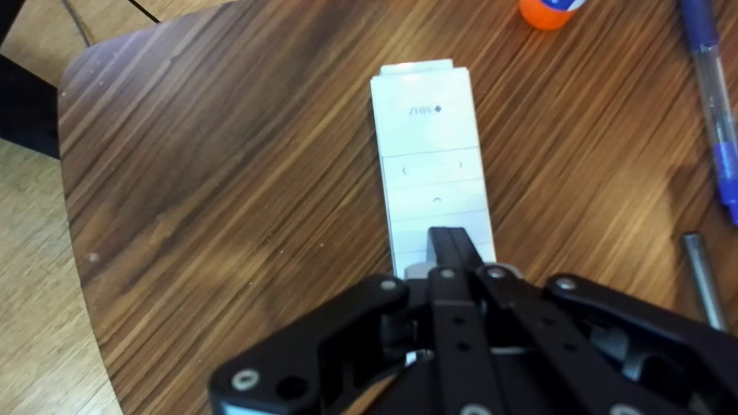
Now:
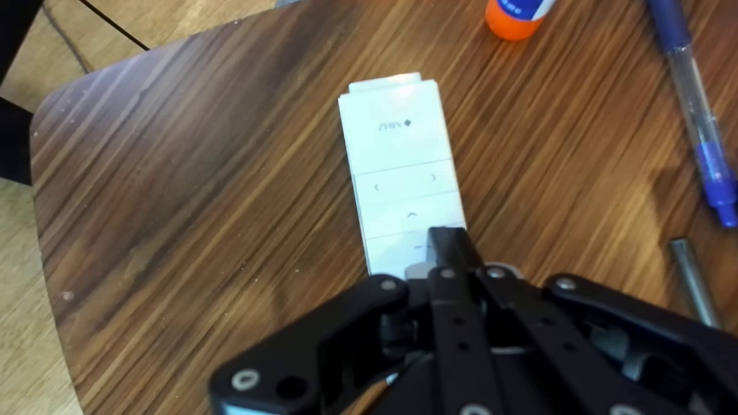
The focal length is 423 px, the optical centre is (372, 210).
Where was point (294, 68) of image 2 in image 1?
[327, 43]
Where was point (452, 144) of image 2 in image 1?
[480, 130]
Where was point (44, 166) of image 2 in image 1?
[71, 127]
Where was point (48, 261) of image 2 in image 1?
[75, 222]
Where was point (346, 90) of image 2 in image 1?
[378, 71]
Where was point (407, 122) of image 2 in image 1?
[437, 108]
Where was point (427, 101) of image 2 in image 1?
[458, 89]
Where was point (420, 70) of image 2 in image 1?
[452, 54]
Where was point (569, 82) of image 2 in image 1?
[597, 75]
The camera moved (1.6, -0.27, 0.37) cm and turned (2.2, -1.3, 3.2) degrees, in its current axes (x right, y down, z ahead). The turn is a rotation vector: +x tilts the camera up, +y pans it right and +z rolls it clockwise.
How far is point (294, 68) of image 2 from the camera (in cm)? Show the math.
In image 1: (327, 43)
Lens distortion: small
With the camera's turn undone = (327, 43) rotated by (-2.2, 1.3, -3.2) degrees = (329, 64)
Disparity in x = 329 - 294 = 35 px
Pixels from centre = 329 - 372 = -43 px
Depth = (focal length · move right - pixels from centre · move ahead) / disparity = (423 · 1.6 - (-43) · 0.37) / 35 = (676.8 - (-15.91)) / 35 = 692.71 / 35 = 19.8 cm
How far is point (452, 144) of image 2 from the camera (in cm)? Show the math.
In image 1: (480, 130)
Lens distortion: small
With the camera's turn undone = (480, 130) rotated by (-2.2, 1.3, -3.2) degrees = (485, 140)
Disparity in x = 485 - 452 = 33 px
Pixels from centre = 485 - 372 = 113 px
Depth = (focal length · move right - pixels from centre · move ahead) / disparity = (423 · 1.6 - 113 · 0.37) / 33 = (676.8 - 41.81) / 33 = 634.99 / 33 = 19.2 cm
